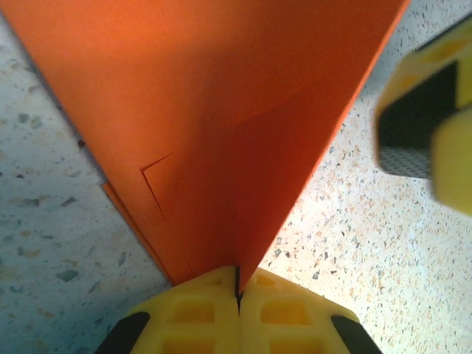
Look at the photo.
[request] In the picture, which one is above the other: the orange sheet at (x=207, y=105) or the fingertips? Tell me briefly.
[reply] In the picture, the orange sheet at (x=207, y=105) is above the fingertips.
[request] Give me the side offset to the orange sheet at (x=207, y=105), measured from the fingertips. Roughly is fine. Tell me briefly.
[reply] Roughly 10 mm to the left.
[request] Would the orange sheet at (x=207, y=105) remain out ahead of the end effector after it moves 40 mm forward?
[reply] no
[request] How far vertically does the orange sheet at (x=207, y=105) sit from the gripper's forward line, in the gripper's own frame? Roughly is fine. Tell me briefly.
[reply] Roughly 53 mm up.
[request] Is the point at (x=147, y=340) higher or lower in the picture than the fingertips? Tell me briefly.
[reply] The point at (x=147, y=340) is lower in the picture.
